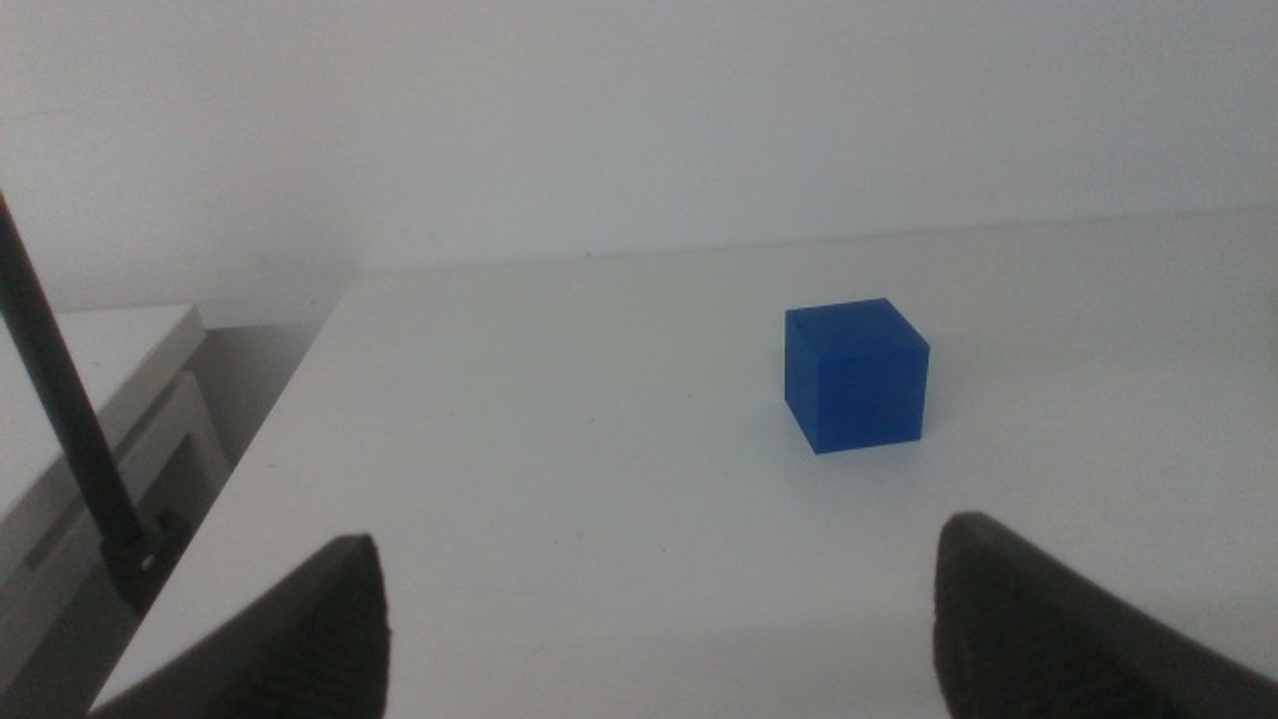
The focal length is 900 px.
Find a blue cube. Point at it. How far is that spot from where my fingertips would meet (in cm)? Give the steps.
Where the fingertips would meet: pixel (668, 595), depth ≈ 11.9 cm
Blue cube: pixel (857, 374), depth ≈ 39.6 cm
Ahead = object depth - fingertip depth = 39.6 - 11.9 = 27.7 cm
Right of the fingertips ≈ 9.2 cm
Down from the fingertips ≈ -2.5 cm
Total distance = sqrt(ahead^2 + right^2 + down^2) = sqrt(27.7^2 + 9.2^2 + (-2.5)^2) = 29.3 cm
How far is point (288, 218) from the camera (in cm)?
62.1
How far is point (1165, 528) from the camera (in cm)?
35.7
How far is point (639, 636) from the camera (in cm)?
32.9
